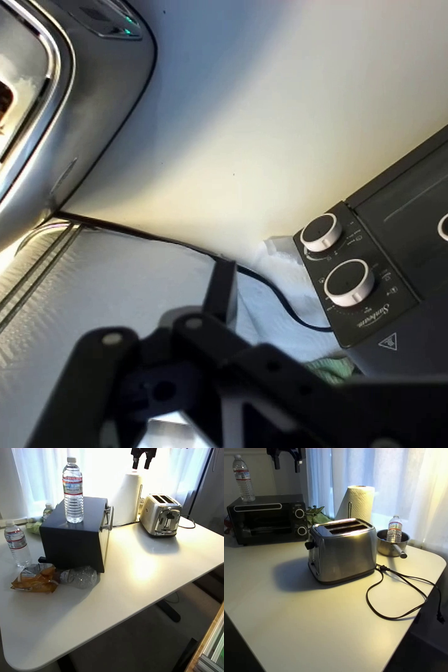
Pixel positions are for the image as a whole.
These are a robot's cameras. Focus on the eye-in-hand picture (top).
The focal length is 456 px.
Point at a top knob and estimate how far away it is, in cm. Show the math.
Pixel: (321, 232)
Endpoints: (307, 248), (337, 218)
Apparent size = √((337 - 307)² + (248 - 218)²) = 42 px
Actual size ≈ 4.1 cm
Depth = focal length × actual size / apparent size = 456 × 4.1 / 42 = 44.5 cm
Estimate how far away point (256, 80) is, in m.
0.454
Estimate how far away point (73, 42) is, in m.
0.270
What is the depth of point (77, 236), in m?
0.471
